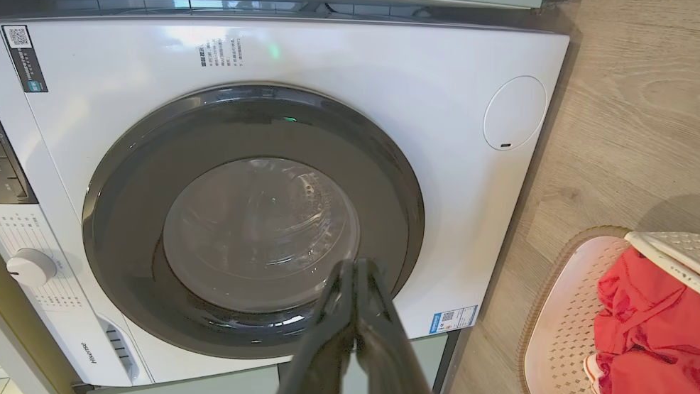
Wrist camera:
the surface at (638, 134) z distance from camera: 45 centimetres
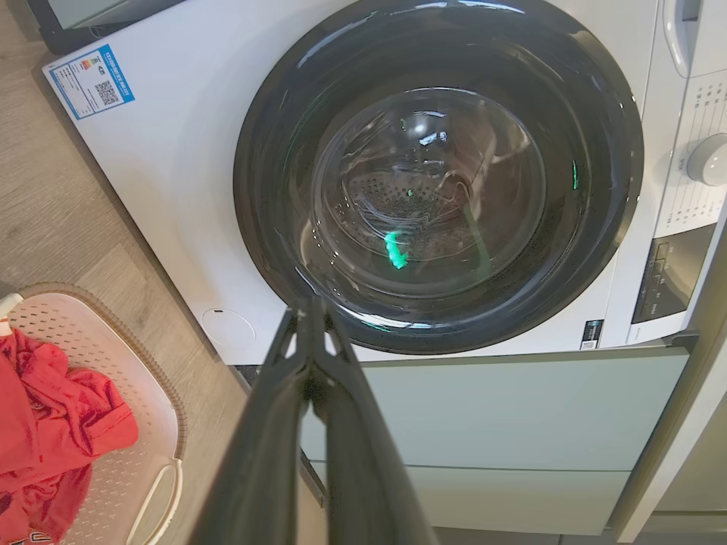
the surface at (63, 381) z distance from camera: 38 centimetres
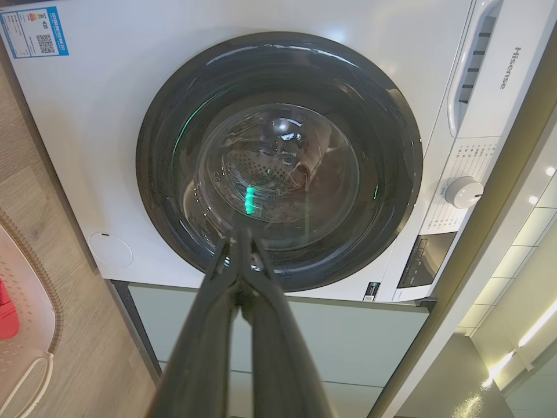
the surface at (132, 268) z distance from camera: 68 centimetres
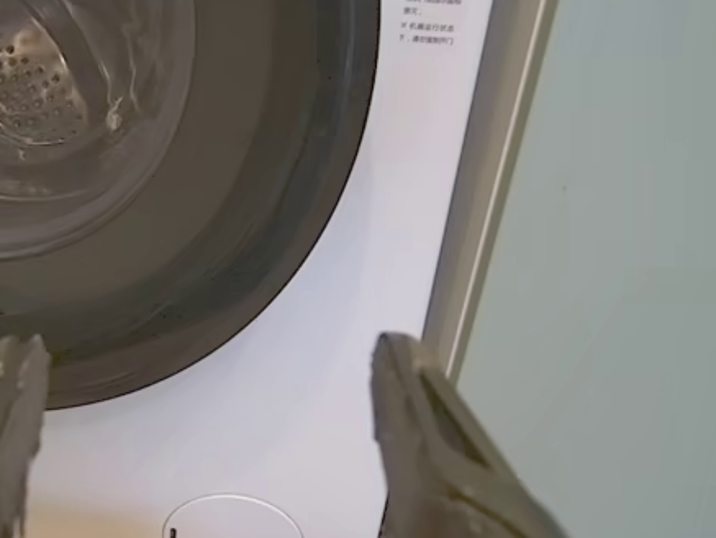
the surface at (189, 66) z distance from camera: 44 centimetres
